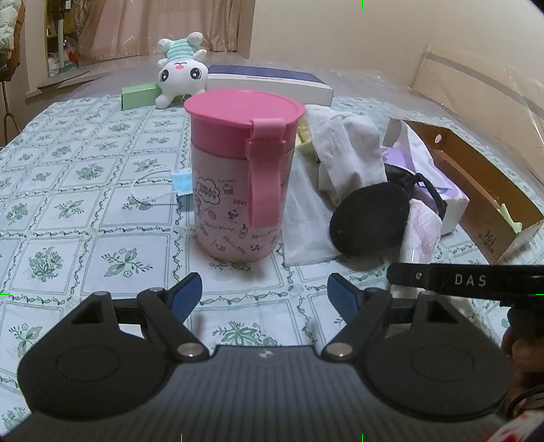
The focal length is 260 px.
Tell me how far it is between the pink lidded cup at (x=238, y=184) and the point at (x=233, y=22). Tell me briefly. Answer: Around 200.9 centimetres, point to point.
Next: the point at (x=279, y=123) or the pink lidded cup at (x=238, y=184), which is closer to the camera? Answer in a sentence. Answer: The point at (x=279, y=123) sits closer.
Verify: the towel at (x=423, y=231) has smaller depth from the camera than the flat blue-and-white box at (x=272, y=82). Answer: yes
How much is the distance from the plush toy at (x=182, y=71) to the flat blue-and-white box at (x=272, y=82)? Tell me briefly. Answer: Somewhere around 22.2 centimetres.
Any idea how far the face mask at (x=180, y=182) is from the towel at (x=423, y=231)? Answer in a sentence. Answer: I get 27.7 centimetres.
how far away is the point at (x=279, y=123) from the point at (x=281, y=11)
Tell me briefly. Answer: About 141.1 centimetres.
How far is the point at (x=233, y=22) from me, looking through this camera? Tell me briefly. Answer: Approximately 153.0 centimetres.
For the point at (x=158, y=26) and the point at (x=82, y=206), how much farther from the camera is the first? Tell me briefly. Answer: Roughly 121.0 centimetres farther from the camera.
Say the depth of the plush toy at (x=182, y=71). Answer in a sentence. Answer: It's 48.1 centimetres away.
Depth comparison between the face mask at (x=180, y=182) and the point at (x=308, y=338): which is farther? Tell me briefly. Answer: The face mask at (x=180, y=182), I'd say.
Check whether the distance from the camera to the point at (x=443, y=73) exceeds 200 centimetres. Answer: no
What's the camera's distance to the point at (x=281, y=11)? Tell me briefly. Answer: Looks like 106.3 centimetres.
